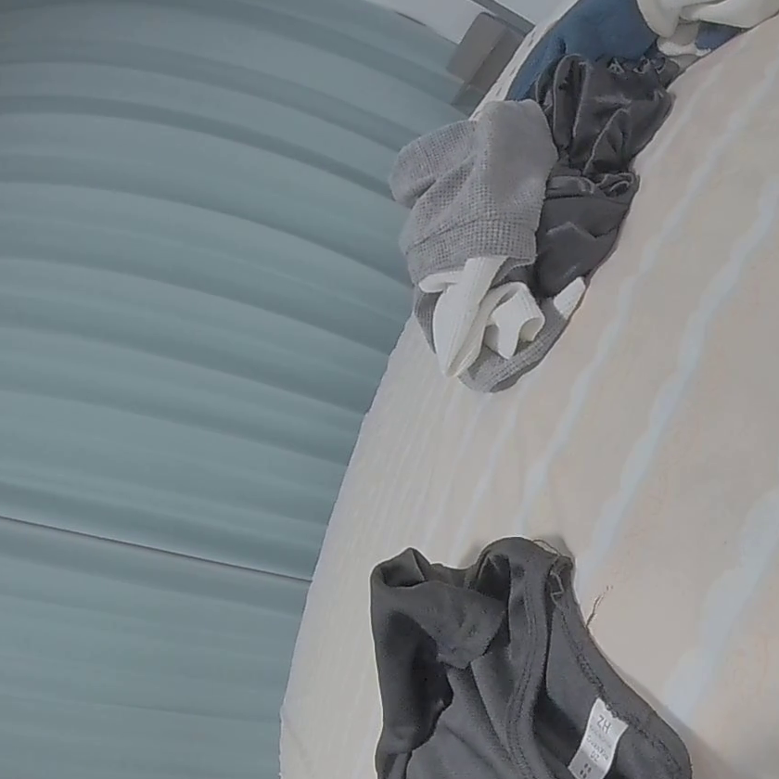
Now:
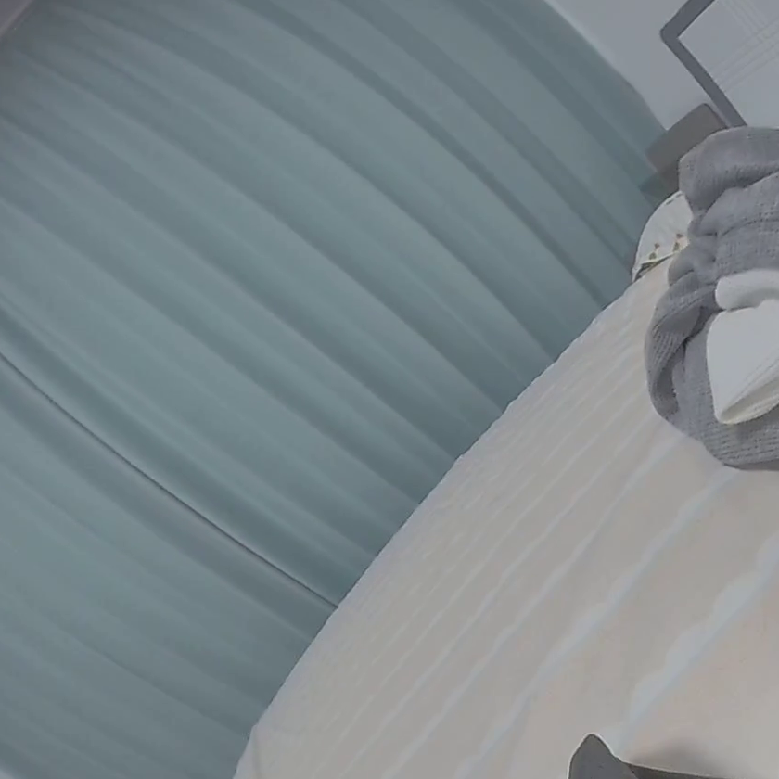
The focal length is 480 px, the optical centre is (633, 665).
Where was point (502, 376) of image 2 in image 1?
[386, 326]
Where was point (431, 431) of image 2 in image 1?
[342, 400]
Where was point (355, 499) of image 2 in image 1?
[296, 483]
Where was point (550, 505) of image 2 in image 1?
[415, 450]
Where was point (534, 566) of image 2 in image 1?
[409, 500]
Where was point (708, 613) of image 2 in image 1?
[471, 501]
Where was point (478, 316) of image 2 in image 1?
[344, 283]
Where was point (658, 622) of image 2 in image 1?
[455, 515]
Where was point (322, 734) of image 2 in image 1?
[323, 679]
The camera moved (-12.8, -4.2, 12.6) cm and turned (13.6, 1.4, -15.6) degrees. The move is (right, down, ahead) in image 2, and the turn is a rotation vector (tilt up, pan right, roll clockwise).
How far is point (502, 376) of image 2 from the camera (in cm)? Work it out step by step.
In image 1: (386, 326)
Lens distortion: too large to triangulate
Depth by eye: about 118.5 cm
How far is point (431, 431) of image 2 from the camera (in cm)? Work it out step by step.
In image 1: (342, 400)
Lens distortion: too large to triangulate
Depth by eye: about 120.2 cm
